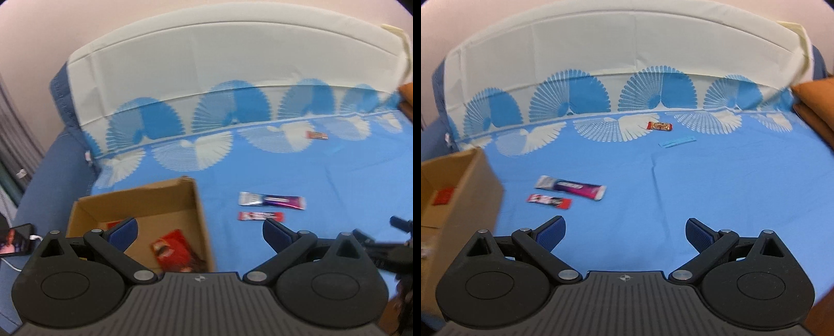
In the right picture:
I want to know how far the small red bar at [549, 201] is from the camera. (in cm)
36.9 centimetres
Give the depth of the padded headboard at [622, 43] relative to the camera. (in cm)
50.0 centimetres
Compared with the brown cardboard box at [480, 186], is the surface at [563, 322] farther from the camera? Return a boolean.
false
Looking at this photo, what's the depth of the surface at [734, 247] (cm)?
7.6 centimetres
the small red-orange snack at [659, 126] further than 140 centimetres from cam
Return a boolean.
false
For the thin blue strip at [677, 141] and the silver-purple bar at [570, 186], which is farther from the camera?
the thin blue strip
